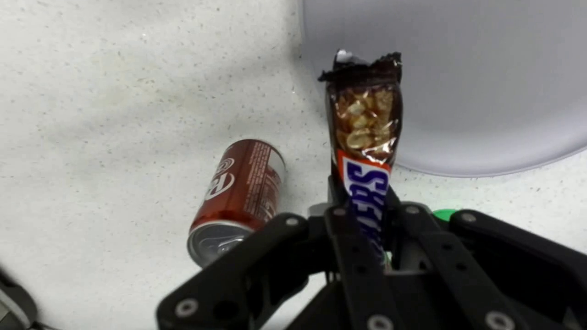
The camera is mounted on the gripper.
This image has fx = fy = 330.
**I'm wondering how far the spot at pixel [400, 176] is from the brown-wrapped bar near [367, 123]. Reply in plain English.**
The distance separating the brown-wrapped bar near [367, 123] and the spot at pixel [400, 176] is roughly 0.176 m.

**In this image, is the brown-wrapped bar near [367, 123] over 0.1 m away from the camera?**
Yes

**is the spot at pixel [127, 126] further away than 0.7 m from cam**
No

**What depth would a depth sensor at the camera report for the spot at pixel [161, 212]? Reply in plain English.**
The camera sees the spot at pixel [161, 212] at a depth of 0.348 m.

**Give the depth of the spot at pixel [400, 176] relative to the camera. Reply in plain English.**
From where the picture was taken, the spot at pixel [400, 176] is about 0.302 m away.

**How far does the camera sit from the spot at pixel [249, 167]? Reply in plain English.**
The depth of the spot at pixel [249, 167] is 0.250 m.

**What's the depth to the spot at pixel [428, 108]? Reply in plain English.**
The spot at pixel [428, 108] has a depth from the camera of 0.261 m.

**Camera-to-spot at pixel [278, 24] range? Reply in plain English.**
The depth at the spot at pixel [278, 24] is 0.237 m.

